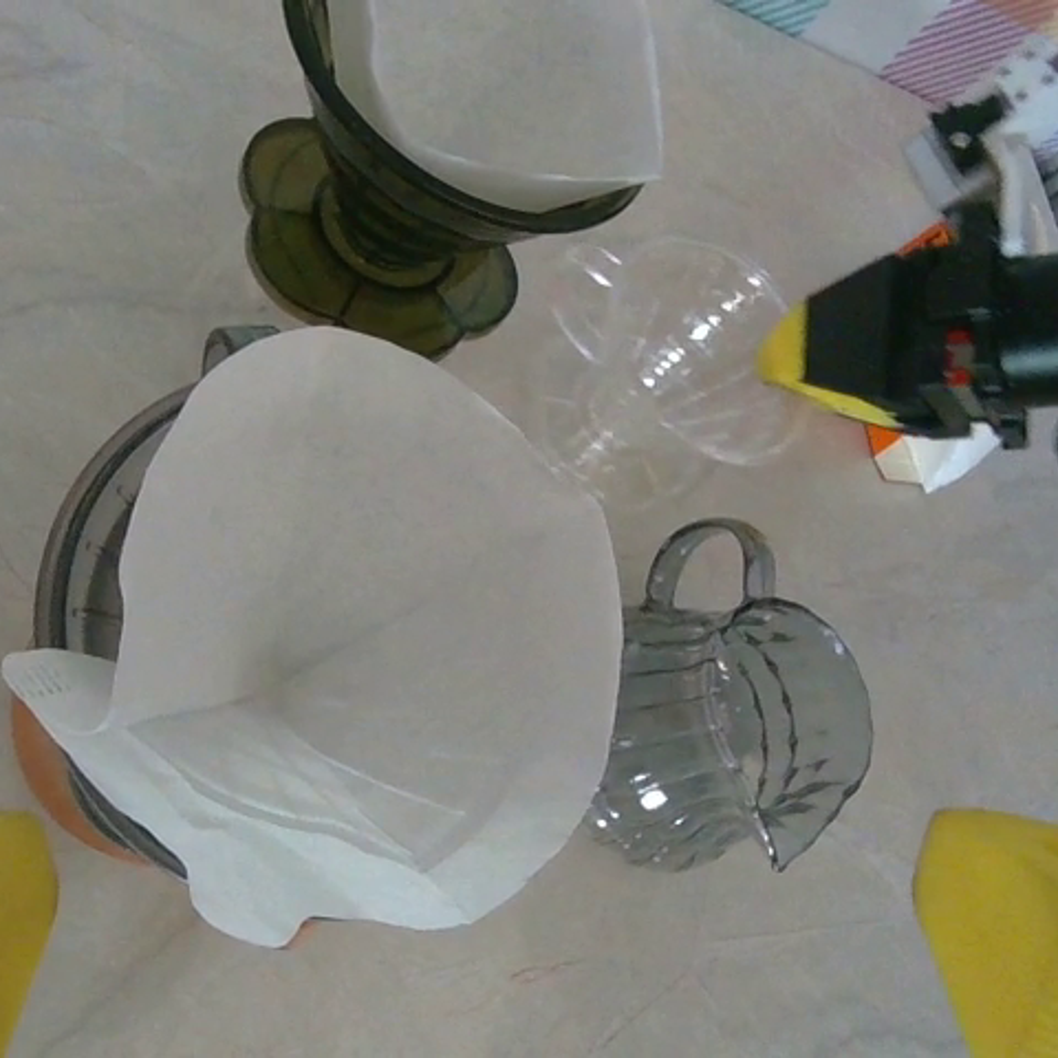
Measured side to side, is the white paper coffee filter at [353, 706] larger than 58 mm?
yes
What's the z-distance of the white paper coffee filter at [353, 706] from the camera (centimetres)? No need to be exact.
Estimated at 20 cm.
